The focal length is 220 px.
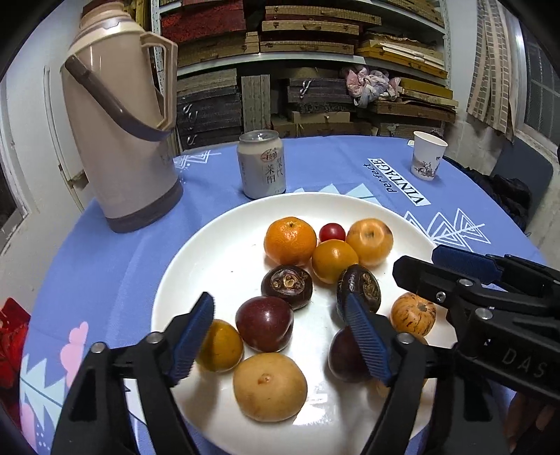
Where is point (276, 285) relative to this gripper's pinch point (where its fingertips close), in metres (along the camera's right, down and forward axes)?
(-0.003, 0.001, 0.032)

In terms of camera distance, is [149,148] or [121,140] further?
[149,148]

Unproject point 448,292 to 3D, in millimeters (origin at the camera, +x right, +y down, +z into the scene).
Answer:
(75, 24, 72)

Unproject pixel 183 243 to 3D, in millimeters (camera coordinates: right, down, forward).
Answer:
(-121, 6, 249)

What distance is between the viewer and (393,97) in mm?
942

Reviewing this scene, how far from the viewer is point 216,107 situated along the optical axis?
1.009m

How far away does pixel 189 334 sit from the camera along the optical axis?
0.078 m

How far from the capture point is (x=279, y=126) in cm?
113.7

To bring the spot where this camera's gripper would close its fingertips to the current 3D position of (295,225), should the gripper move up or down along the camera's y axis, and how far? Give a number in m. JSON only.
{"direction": "up", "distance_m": 0.046}

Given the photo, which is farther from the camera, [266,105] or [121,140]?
[266,105]

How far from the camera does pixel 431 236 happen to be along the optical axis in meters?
0.233

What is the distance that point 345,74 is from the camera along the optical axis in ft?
3.216

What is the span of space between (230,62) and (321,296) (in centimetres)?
121.0

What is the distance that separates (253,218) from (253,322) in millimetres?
130

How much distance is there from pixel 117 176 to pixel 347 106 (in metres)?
1.260

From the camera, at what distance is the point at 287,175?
35.8 cm

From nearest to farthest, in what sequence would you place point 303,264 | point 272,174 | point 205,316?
point 205,316 → point 303,264 → point 272,174

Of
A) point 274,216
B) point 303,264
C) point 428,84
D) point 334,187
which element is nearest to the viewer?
point 303,264

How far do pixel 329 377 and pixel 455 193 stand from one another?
0.398 meters

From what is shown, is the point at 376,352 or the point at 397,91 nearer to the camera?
the point at 376,352

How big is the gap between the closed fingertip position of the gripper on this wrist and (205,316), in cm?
4.9

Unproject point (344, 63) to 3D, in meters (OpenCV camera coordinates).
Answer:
(0.389, -1.070, 0.955)

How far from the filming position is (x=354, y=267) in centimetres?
15.2

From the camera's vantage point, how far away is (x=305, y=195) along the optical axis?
0.791 ft

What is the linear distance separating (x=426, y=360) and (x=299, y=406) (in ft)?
0.253

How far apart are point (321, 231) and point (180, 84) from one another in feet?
4.059

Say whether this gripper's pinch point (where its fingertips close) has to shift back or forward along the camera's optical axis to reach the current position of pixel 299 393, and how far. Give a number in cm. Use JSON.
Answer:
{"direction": "back", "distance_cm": 3.3}
